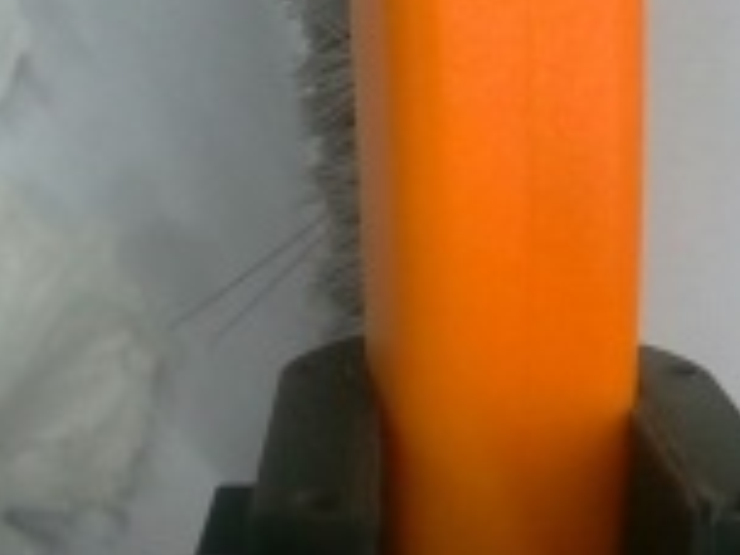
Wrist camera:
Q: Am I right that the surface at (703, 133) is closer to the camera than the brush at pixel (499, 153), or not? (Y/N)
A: N.
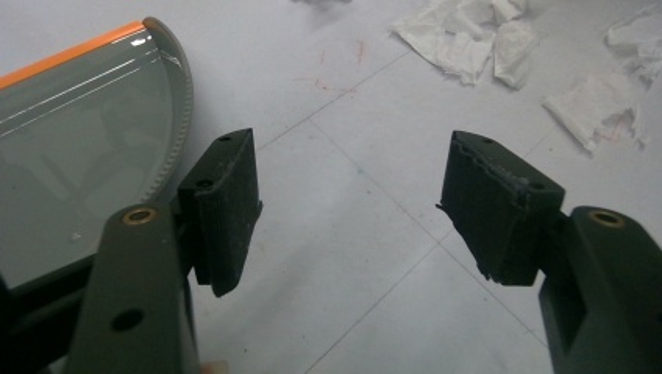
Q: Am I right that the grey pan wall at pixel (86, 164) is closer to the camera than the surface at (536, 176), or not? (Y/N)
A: N.
